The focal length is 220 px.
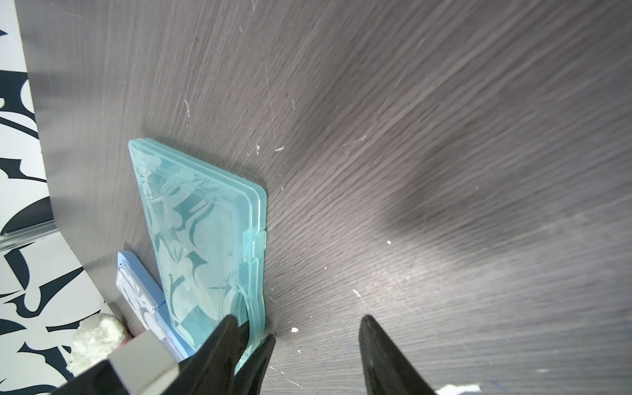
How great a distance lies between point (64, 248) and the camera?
69.1cm

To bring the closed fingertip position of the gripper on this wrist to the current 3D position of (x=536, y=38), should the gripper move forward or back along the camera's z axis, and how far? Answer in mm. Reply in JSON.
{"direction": "back", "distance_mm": 26}

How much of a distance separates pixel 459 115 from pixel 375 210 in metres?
0.05

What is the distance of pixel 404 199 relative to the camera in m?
0.11

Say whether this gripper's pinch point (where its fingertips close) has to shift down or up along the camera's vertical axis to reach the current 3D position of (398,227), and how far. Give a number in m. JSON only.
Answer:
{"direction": "up", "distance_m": 0.037}

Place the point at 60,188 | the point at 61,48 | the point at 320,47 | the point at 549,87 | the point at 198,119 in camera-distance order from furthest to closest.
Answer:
the point at 60,188 > the point at 61,48 > the point at 198,119 > the point at 320,47 > the point at 549,87

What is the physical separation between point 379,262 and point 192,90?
0.17 meters

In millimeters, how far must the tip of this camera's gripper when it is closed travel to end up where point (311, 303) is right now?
79

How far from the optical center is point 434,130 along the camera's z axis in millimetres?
91

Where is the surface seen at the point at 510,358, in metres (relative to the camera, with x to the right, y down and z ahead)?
(0.098, 0.071, 0.105)

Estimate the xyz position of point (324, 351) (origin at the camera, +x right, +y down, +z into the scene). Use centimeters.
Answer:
(1.6, 11.7, 18.2)

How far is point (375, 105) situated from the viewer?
100 mm

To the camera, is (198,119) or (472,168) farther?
(198,119)

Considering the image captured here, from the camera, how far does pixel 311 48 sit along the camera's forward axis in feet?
0.35

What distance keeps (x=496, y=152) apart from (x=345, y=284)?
103 mm

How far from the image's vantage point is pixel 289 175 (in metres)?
0.14

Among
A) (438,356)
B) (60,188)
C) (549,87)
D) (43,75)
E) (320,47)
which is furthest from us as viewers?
(60,188)

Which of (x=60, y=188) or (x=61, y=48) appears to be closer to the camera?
(x=61, y=48)

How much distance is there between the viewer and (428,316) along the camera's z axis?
120 millimetres

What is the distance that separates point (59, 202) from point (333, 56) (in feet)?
2.67

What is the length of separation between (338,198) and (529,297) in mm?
91

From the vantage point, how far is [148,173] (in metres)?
0.22

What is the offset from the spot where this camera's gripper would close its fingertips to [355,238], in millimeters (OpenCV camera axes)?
(29, -29, 35)

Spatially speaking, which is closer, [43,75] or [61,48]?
[61,48]

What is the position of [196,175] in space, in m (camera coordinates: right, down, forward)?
(-0.089, -0.018, 0.182)

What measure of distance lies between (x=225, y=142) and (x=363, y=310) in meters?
0.14

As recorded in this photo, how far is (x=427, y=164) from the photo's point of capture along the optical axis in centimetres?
9.7
